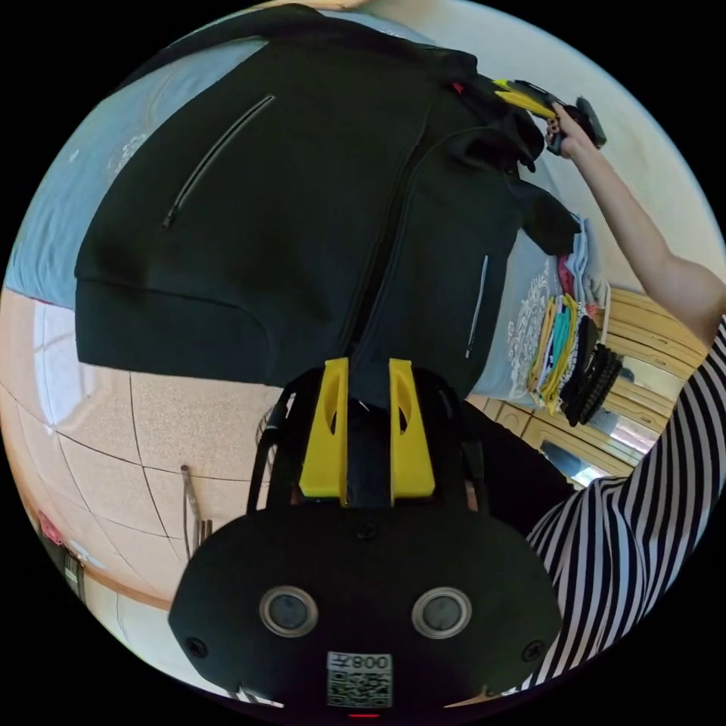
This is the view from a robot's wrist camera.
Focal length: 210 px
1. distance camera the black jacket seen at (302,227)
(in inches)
6.6 inches
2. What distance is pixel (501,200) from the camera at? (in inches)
11.0 inches
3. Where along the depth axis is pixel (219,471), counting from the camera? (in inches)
29.3 inches
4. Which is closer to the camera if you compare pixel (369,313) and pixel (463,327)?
pixel (369,313)
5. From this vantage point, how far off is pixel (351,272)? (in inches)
8.3 inches
